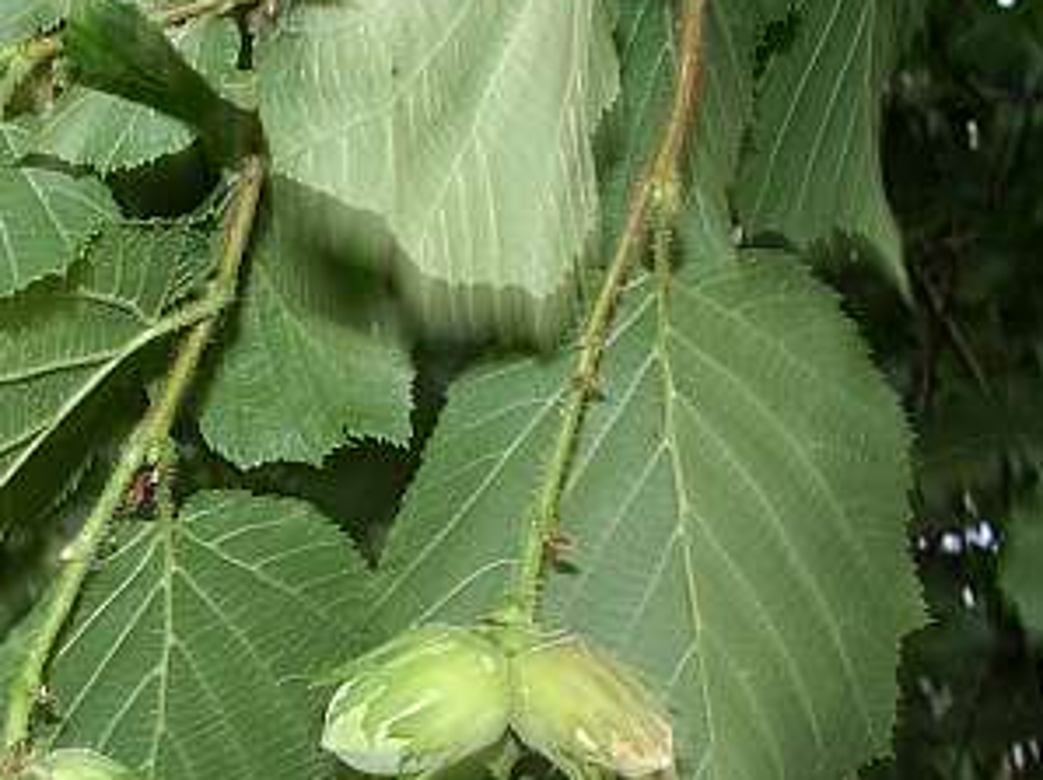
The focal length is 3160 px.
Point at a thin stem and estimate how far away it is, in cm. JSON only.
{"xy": [134, 456], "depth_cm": 38.6}
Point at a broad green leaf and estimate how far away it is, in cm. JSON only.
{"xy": [687, 592], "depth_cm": 42.7}
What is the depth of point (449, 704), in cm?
38.8
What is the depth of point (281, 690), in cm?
43.1
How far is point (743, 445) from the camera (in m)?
0.44
